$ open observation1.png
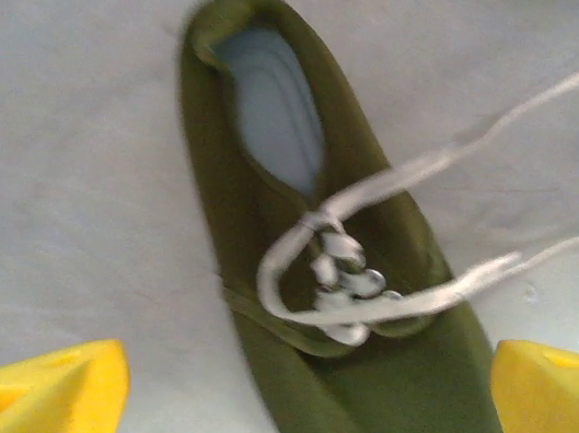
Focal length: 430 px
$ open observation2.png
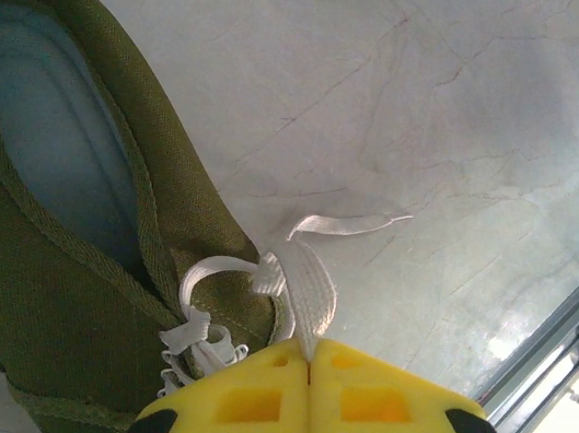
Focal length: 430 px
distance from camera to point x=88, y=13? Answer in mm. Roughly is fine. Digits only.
130
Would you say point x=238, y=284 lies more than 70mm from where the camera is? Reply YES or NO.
YES
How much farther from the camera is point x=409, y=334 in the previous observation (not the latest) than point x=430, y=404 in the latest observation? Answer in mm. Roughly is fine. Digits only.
113
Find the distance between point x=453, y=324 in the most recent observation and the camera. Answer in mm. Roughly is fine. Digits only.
309
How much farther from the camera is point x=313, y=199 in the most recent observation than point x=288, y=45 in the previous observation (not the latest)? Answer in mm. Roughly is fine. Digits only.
32
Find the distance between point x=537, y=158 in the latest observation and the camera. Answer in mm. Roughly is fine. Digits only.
328
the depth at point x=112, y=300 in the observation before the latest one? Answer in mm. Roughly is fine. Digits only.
240
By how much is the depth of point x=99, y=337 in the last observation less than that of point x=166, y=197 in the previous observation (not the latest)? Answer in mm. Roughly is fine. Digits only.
92
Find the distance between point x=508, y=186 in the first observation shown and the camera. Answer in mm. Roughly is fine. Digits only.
214
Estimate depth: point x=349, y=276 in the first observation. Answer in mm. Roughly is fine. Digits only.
167
